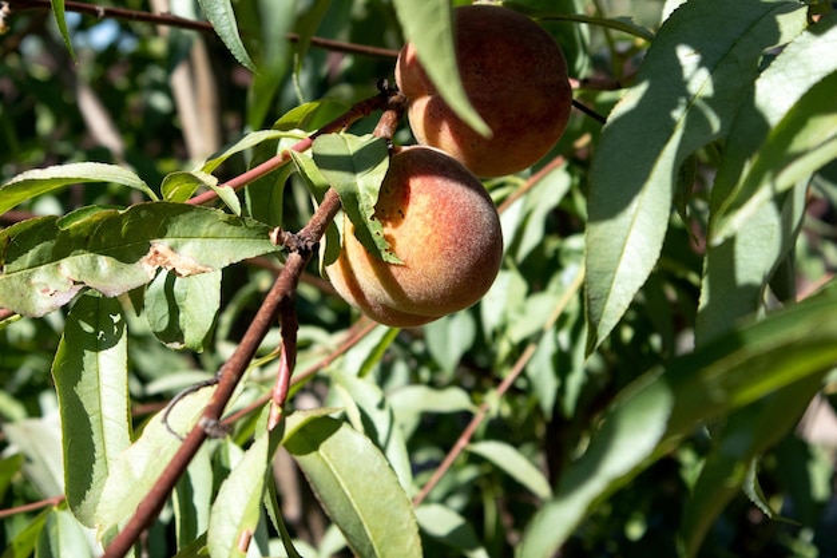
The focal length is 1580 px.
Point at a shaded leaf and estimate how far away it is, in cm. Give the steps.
Location: (92, 399)
Edge pixels: (87, 525), (98, 297)
Size in the image = √((98 − 87)² + (525 − 297)²) = 228 px
Physical size ≈ 8.6 cm
Depth = focal length × physical size ÷ size in the image = 1580 × 8.6 ÷ 228 = 59.6 cm
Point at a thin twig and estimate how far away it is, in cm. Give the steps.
Location: (502, 391)
Edge pixels: (416, 503), (582, 268)
Size in the image = √((582 − 416)² + (503 − 268)²) = 288 px
Physical size ≈ 16.4 cm
Depth = focal length × physical size ÷ size in the image = 1580 × 16.4 ÷ 288 = 90.0 cm
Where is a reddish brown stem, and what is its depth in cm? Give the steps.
Location: (301, 145)
Edge pixels: (191, 204), (389, 94)
Size in the image = √((389 − 191)² + (204 − 94)²) = 227 px
Physical size ≈ 8.5 cm
Depth = focal length × physical size ÷ size in the image = 1580 × 8.5 ÷ 227 = 59.2 cm
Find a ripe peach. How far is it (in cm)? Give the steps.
Location: (423, 242)
Edge pixels: (376, 320), (467, 169)
Size in the image = √((467 − 376)² + (320 − 169)²) = 176 px
Physical size ≈ 6.4 cm
Depth = focal length × physical size ÷ size in the image = 1580 × 6.4 ÷ 176 = 57.5 cm
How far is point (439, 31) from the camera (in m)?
0.426
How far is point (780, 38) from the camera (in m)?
0.558
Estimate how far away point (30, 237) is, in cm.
56.4
